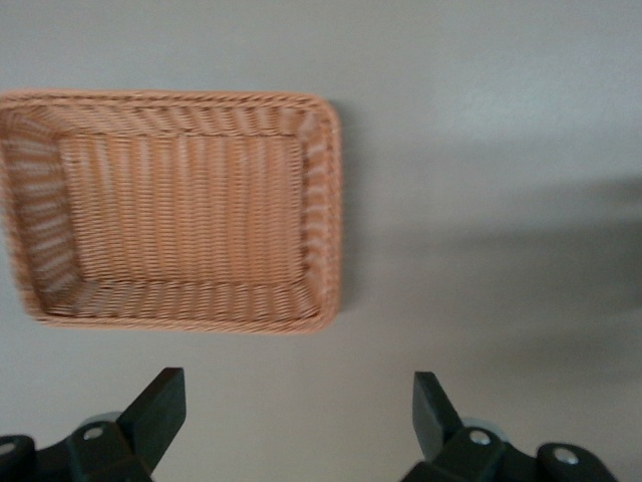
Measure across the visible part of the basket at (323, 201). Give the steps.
Real span ≈ 24.2 cm
Edge pixels: (169, 327), (172, 92)
Span in the image = √((172 - 169)² + (327 - 92)²) = 235 px
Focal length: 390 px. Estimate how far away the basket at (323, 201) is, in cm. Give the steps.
Depth = focal length × real span / span in the image = 390 × 24.2 / 235 = 40.2 cm
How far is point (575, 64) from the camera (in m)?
0.408
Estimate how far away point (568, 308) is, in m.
0.470
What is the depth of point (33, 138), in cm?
40.4
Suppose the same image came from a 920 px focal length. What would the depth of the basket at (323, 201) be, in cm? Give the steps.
Depth = focal length × real span / span in the image = 920 × 24.2 / 235 = 94.7 cm
